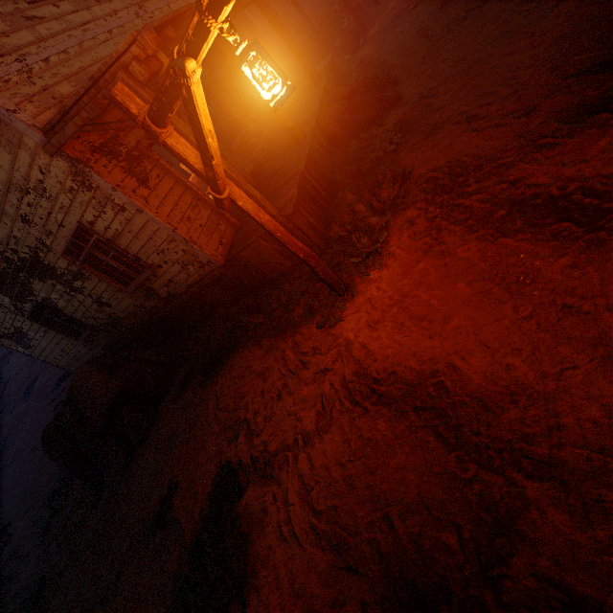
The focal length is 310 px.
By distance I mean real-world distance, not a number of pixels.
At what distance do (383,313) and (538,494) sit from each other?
2.19 meters

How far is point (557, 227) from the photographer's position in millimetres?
2795

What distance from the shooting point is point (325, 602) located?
248cm

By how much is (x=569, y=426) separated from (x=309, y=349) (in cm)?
291

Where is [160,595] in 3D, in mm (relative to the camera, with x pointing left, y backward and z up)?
(1839, -3859, -3636)

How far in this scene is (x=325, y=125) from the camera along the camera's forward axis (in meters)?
7.52

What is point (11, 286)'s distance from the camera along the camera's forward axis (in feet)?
25.3

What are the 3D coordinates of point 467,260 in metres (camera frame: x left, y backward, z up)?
(-1.75, -3.32, 0.50)

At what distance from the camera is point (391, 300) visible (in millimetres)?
3789

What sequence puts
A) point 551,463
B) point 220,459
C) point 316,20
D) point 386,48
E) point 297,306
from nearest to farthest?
point 551,463, point 220,459, point 297,306, point 386,48, point 316,20

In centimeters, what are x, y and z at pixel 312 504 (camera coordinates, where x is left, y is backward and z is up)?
(-6, -304, -196)

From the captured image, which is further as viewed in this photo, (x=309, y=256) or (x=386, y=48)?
(x=386, y=48)

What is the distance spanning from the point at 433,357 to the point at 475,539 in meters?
1.42

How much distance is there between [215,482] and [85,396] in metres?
4.52

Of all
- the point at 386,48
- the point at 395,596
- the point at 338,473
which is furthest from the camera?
the point at 386,48

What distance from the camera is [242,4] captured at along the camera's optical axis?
6.35 metres

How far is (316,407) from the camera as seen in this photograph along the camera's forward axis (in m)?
3.72

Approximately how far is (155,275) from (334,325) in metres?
4.44

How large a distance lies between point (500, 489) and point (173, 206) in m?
6.17

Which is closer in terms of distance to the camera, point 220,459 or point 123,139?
point 220,459

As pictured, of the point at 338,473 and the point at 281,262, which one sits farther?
the point at 281,262

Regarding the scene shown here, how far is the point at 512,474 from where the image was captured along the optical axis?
6.84 feet

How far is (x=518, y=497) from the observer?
202 cm
